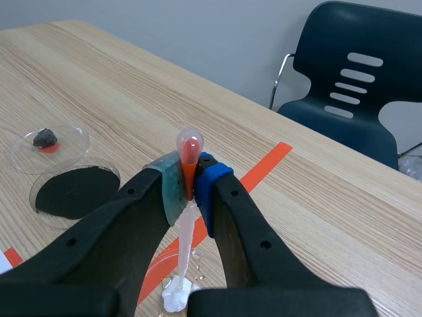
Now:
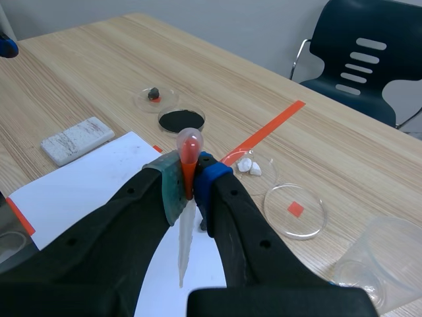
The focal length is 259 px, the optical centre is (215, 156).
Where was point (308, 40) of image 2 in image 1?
[291, 55]
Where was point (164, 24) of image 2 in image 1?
[104, 34]
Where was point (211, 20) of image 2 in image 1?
[177, 32]
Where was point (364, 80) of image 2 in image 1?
[358, 101]
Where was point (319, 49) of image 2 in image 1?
[304, 65]
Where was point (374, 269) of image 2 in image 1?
out of view
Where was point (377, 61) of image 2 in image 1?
[372, 79]
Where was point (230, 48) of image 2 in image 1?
[201, 65]
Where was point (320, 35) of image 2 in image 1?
[305, 50]
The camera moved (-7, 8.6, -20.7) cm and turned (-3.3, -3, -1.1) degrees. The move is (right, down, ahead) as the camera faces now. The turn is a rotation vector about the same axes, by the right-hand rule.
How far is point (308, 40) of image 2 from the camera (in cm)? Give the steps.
In image 1: (291, 55)
Lens distortion: small
Without the rotation = (291, 55) rotated by (3.3, 3, 1.1) degrees = (310, 37)
Parallax in y = 37 - 40 = -3 px, too small to triangulate
Estimated depth ≈ 108.3 cm
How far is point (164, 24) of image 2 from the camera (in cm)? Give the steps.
In image 1: (104, 34)
Lens distortion: small
Without the rotation = (104, 34) rotated by (3.3, 3, 1.1) degrees = (119, 16)
Parallax in x = 119 - 164 = -45 px
Pixels from centre = 119 - 215 = -96 px
Depth = (focal length · move right - pixels from centre · move ahead) / parallax = (259 · (-7) - (-96) · (-20.7)) / (-45) = (-1813 - 1987.2) / (-45) = -3800.2 / (-45) = 84.4 cm
